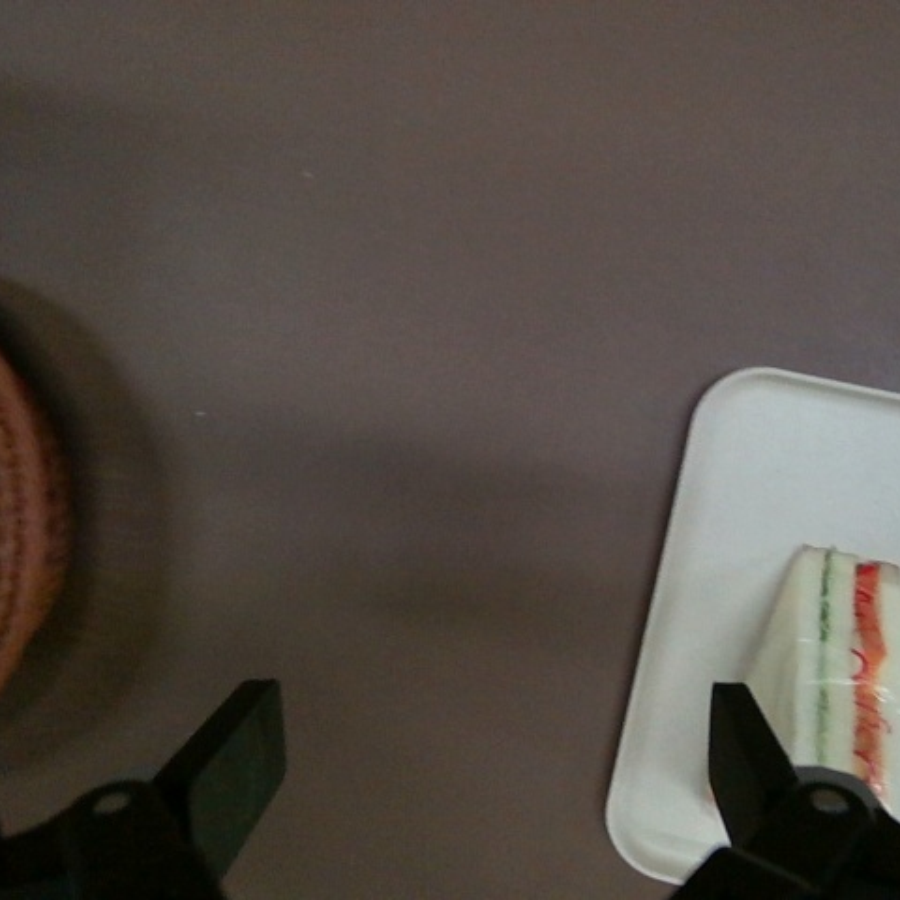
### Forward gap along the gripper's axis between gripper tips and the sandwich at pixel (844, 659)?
Around 15.3 cm to go.

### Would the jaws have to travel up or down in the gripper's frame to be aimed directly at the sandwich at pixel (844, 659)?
The gripper should go down.

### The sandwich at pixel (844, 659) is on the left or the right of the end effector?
I'd say right.

